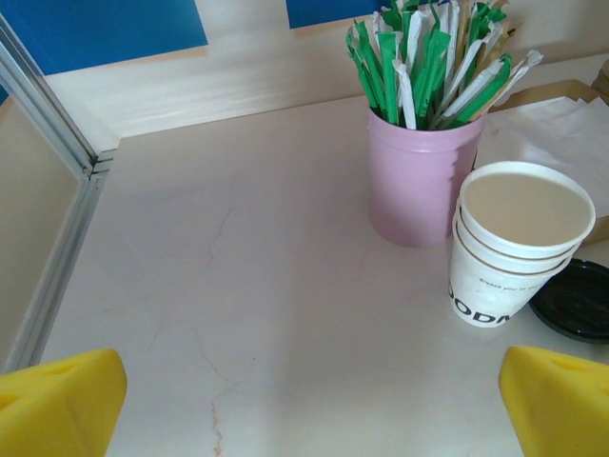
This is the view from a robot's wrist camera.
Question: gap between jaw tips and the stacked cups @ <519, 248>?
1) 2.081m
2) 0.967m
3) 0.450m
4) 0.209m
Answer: 4

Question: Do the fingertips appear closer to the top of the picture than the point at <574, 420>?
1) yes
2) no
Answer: 1

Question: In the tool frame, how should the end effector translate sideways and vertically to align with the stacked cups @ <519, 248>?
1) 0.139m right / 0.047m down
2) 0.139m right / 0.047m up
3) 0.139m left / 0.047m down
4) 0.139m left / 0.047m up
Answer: 1

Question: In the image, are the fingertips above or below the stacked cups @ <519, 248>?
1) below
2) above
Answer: 1

